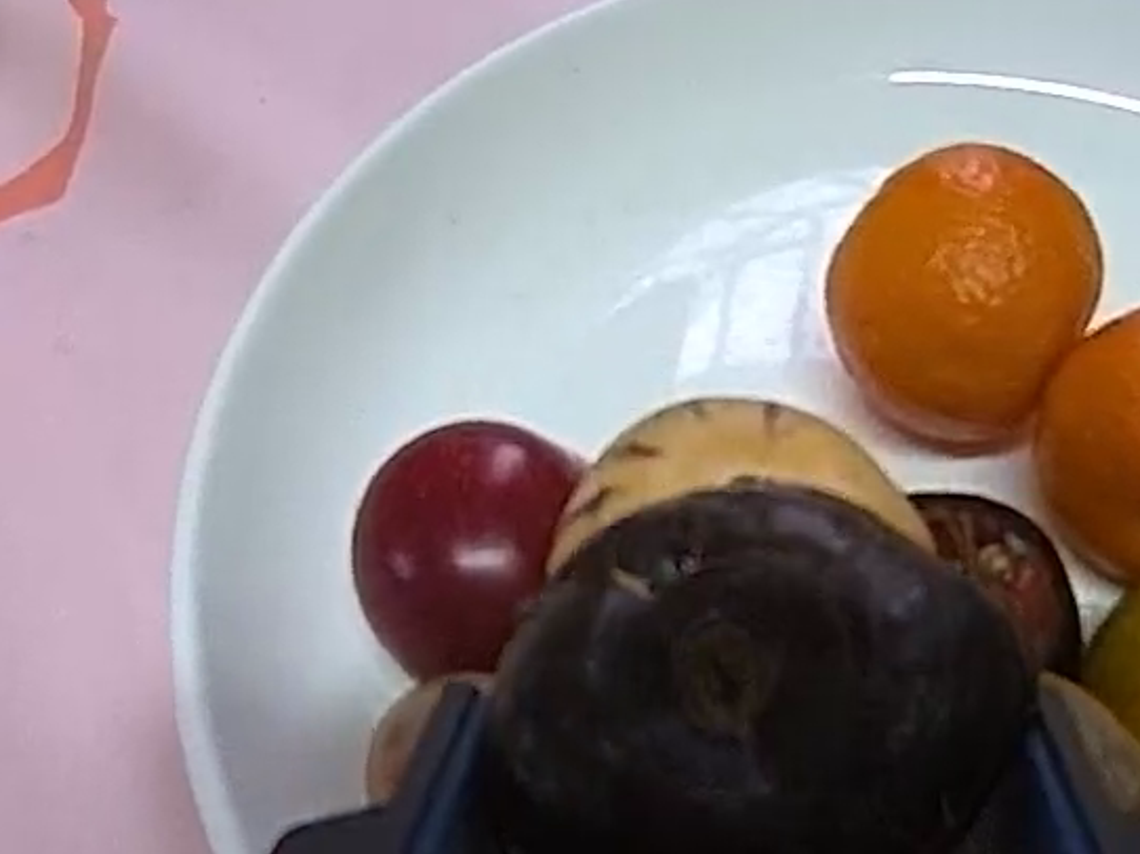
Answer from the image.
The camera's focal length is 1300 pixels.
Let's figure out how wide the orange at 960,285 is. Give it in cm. Maybe 3.9 centimetres.
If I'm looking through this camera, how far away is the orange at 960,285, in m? It's roughly 0.191 metres from the lens.
